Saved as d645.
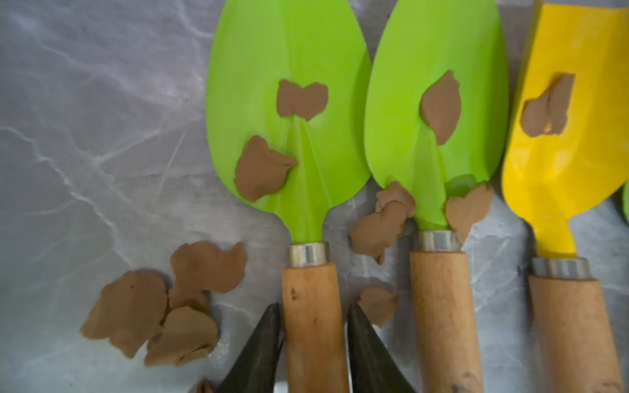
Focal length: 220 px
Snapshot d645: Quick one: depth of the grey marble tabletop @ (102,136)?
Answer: 9.2 centimeters
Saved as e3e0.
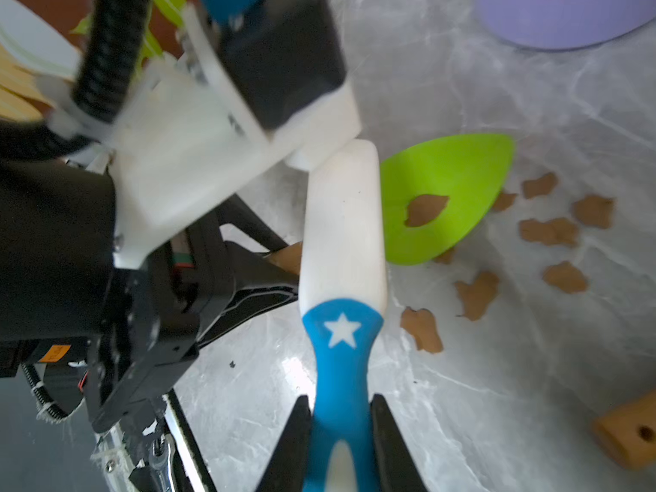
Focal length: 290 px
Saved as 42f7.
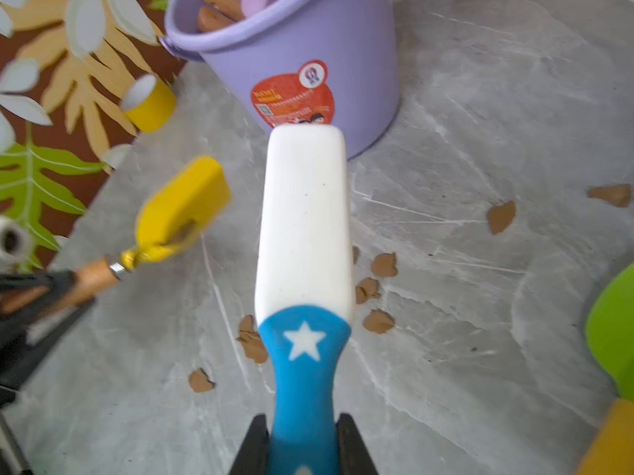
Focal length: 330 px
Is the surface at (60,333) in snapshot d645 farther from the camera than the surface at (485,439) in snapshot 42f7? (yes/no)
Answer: no
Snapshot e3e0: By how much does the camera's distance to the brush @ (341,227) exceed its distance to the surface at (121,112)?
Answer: 4.3 centimeters
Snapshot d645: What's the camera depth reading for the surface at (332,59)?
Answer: 9.3 centimeters
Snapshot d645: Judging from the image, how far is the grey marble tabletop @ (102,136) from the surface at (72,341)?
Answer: 8.0 centimeters
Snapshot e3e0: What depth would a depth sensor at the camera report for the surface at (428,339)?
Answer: 21.1 centimeters
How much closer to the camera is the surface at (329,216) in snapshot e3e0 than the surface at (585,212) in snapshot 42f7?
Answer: 14.1 centimeters
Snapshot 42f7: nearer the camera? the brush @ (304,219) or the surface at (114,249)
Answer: the brush @ (304,219)
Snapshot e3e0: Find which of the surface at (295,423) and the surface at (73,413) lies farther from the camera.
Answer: the surface at (73,413)
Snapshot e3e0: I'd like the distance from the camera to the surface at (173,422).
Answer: 27.4 centimeters
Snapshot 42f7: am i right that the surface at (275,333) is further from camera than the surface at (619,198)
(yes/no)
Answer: no
